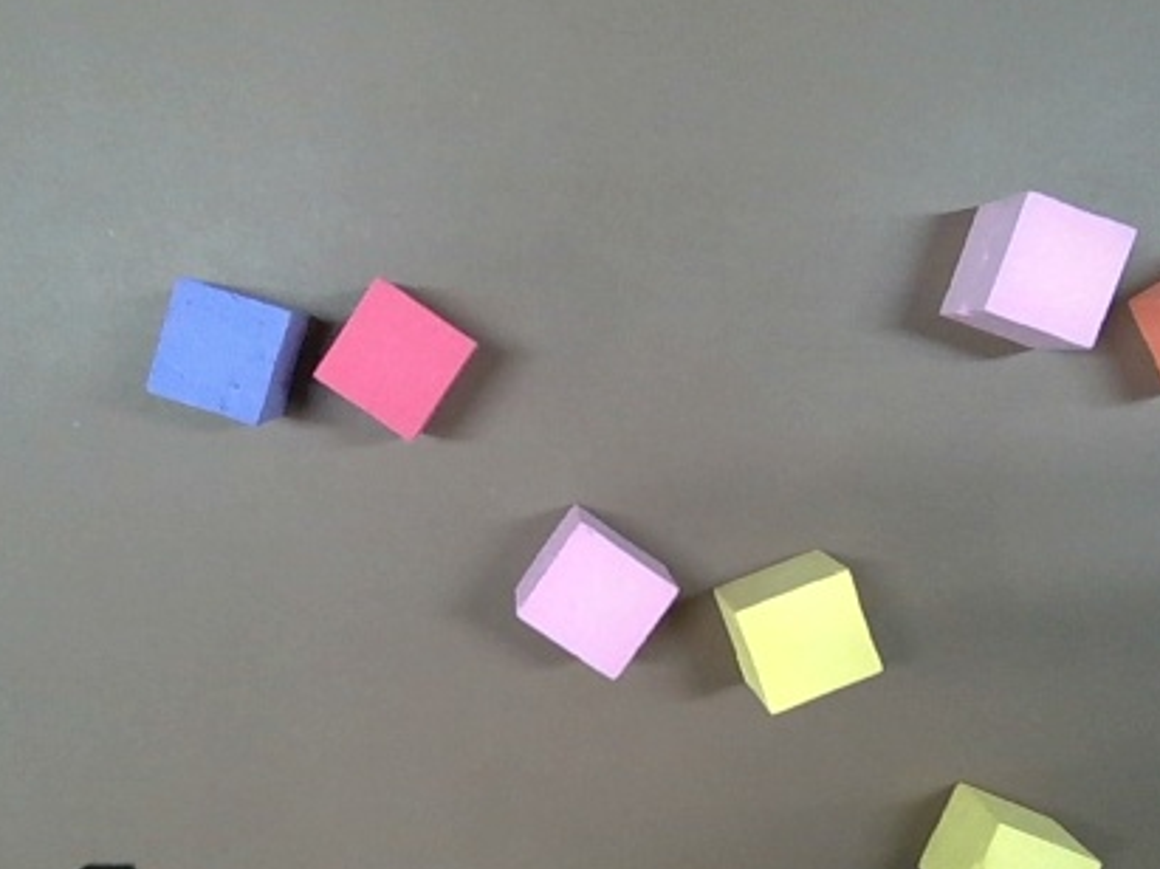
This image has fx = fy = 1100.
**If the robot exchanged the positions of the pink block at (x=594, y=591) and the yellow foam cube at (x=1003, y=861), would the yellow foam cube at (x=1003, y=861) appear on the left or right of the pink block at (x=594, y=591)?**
left

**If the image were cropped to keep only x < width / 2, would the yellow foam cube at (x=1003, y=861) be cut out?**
yes

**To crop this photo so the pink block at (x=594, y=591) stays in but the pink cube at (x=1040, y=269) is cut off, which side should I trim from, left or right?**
right

